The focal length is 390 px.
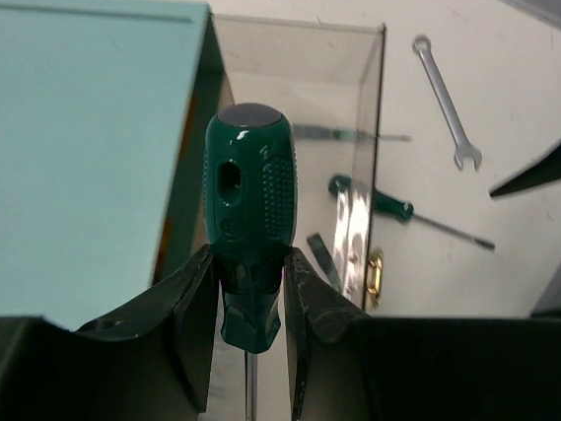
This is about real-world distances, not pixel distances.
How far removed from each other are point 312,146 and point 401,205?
0.423 feet

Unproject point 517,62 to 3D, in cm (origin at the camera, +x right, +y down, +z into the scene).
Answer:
(30.3, -18.9, 50.3)

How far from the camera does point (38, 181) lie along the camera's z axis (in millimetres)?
229

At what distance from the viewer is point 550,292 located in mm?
429

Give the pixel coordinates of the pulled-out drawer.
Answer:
[377, 119]

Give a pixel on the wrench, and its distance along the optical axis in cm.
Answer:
(445,101), 49.1 cm

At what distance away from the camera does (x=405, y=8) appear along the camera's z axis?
1.740 feet

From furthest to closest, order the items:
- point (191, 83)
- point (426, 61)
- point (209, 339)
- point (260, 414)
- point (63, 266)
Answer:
point (426, 61) → point (260, 414) → point (191, 83) → point (63, 266) → point (209, 339)

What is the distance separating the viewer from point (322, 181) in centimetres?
46.9

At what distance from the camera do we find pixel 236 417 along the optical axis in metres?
0.40

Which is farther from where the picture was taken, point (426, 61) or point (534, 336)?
point (426, 61)

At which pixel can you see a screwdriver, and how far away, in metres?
[248, 187], 0.118 metres

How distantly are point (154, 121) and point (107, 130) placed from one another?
0.03m

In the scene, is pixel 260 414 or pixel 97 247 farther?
pixel 260 414

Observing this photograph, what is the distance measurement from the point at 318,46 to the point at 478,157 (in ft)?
0.92

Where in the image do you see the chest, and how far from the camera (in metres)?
(66, 138), 0.236 metres

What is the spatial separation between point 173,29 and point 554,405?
0.28m

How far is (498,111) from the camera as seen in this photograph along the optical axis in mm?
486

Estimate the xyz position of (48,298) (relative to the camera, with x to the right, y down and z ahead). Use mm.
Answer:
(-130, 49, 210)

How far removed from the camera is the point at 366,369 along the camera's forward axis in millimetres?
44

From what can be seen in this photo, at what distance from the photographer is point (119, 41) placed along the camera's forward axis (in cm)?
25.3
